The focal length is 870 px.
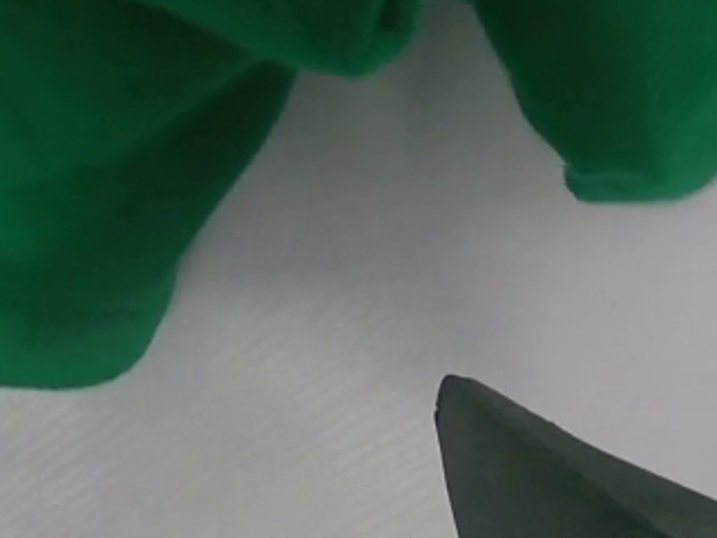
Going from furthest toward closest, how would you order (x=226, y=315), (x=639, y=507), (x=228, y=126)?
1. (x=226, y=315)
2. (x=228, y=126)
3. (x=639, y=507)

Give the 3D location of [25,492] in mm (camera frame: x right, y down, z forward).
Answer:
(-74, 50, 184)

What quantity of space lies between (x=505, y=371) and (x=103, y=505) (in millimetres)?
95

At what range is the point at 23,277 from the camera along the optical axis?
15.1cm

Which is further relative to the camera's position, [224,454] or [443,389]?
[224,454]

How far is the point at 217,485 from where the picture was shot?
194 millimetres

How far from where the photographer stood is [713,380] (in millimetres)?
211

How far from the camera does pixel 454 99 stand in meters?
0.17

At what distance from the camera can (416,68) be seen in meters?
0.17

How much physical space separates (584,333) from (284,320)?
6.6cm

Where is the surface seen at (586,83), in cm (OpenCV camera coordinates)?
(3.0, -2.5, 12.5)

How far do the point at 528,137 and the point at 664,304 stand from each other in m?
0.05

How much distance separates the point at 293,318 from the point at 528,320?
5.1cm

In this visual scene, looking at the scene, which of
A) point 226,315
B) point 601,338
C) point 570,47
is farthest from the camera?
point 601,338

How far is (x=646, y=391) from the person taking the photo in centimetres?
20.9

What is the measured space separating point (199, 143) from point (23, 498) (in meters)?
0.09

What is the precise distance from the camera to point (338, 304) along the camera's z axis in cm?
18.2

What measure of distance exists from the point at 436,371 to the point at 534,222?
38 mm

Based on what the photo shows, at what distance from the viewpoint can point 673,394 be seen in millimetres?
210

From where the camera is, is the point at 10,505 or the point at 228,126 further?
the point at 10,505

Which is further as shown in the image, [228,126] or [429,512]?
[429,512]

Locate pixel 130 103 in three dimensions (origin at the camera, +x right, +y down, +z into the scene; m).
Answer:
(-0.035, -0.026, 0.133)

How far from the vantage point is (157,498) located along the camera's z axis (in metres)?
0.19
